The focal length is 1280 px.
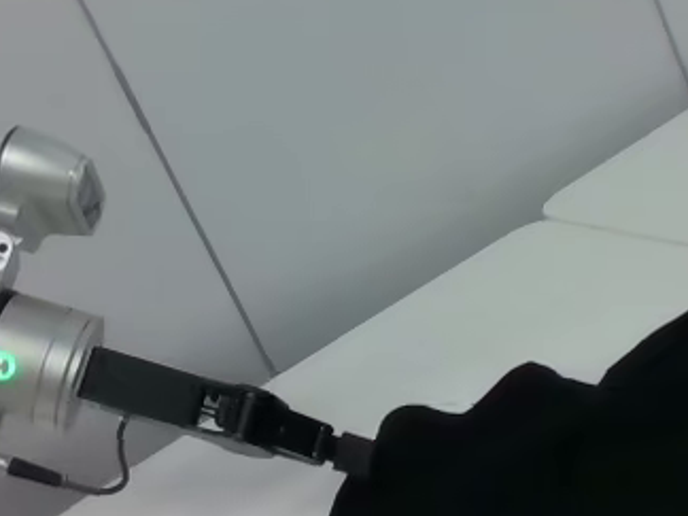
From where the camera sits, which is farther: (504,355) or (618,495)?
(504,355)

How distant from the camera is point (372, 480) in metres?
0.65

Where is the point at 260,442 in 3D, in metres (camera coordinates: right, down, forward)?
(-0.040, 0.087, 0.618)

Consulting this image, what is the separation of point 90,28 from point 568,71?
1.151ft

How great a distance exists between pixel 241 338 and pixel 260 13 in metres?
0.23

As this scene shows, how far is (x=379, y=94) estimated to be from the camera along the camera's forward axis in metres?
0.90

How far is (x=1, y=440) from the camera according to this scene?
2.819 feet

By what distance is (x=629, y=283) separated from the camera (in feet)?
2.43

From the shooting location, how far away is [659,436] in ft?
1.91

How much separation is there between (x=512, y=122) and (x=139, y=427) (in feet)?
1.13

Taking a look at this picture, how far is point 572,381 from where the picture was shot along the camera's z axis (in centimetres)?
65.7

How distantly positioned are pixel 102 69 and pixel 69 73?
0.072 feet

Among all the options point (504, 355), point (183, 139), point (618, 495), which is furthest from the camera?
point (183, 139)

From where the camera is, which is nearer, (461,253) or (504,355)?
(504,355)

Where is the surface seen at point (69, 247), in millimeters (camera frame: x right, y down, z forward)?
(-182, -7, 854)

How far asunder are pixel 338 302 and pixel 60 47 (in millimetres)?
265

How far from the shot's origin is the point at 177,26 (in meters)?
0.85

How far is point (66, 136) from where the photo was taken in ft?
2.76

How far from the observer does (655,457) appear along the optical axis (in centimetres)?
56.7

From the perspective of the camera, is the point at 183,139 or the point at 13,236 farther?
the point at 183,139

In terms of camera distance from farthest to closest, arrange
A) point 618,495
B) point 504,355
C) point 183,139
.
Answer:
point 183,139 > point 504,355 > point 618,495

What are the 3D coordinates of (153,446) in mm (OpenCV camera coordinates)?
(-129, 128, 884)

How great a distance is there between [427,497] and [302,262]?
32.1 centimetres
